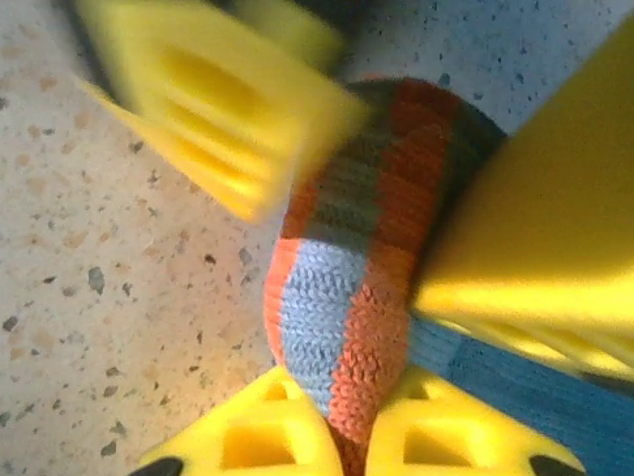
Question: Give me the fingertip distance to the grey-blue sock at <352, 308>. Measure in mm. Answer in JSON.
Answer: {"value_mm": 26}

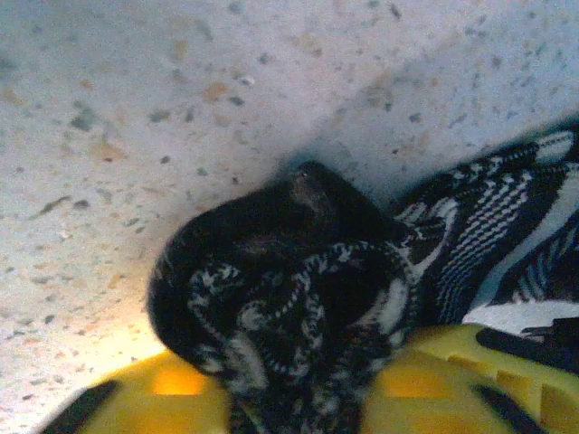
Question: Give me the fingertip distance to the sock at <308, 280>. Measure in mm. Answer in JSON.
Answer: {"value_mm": 37}

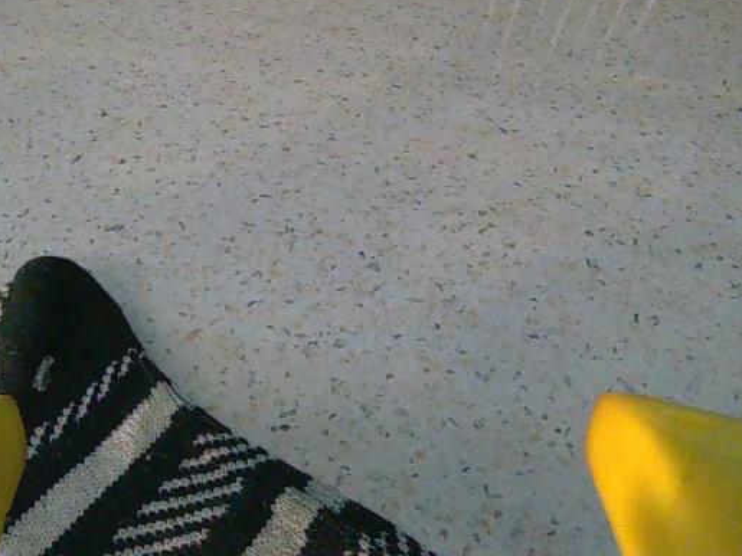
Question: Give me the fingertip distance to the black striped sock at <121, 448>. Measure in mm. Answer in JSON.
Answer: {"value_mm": 83}

